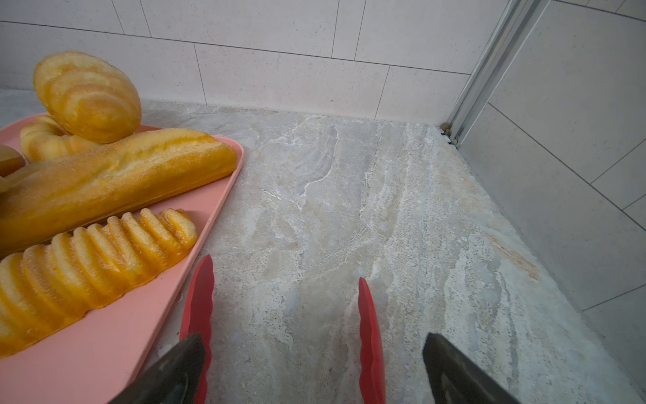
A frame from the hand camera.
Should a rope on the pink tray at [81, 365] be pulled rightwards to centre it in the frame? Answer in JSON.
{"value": "yes"}

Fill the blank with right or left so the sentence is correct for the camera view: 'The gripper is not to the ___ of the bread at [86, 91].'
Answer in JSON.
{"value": "left"}

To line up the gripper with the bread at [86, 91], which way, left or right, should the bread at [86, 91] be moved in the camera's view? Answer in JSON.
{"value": "right"}

